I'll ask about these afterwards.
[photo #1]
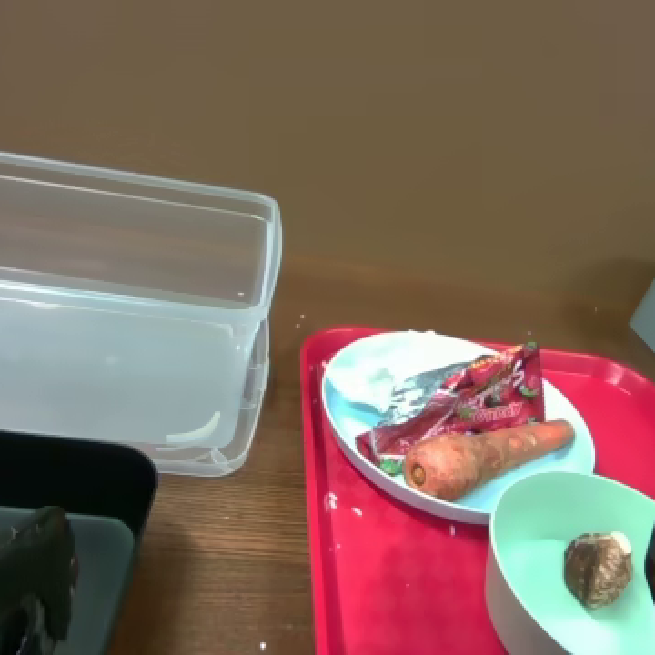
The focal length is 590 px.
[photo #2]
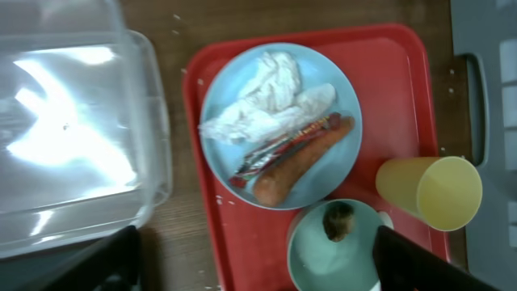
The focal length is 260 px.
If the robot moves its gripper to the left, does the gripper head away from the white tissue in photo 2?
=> yes
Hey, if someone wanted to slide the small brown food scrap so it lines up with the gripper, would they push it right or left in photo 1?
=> left
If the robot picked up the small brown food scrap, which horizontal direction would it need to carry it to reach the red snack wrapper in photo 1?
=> left
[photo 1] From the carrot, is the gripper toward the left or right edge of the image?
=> left
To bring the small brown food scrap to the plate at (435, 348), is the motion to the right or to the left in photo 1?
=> left
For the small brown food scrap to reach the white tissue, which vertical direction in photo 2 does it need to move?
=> up
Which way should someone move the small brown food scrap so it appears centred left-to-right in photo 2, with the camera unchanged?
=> left
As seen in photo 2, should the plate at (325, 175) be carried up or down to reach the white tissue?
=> up
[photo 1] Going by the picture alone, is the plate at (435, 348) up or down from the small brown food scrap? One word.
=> up
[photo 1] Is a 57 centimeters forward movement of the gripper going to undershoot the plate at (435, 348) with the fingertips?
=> no
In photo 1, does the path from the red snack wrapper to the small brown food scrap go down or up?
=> down
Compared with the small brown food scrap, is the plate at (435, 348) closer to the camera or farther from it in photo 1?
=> farther
